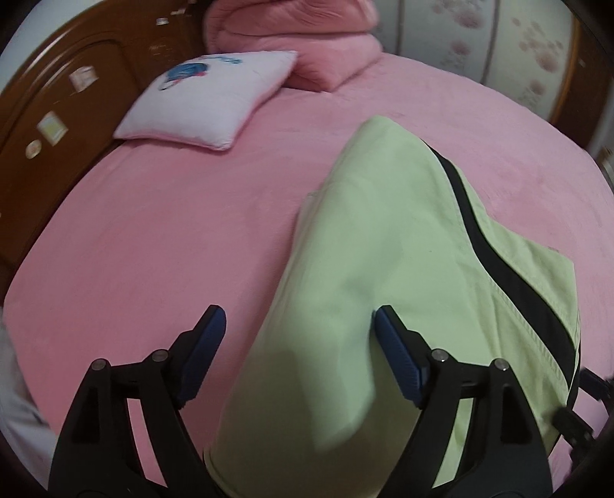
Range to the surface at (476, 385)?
About 5.8 centimeters.
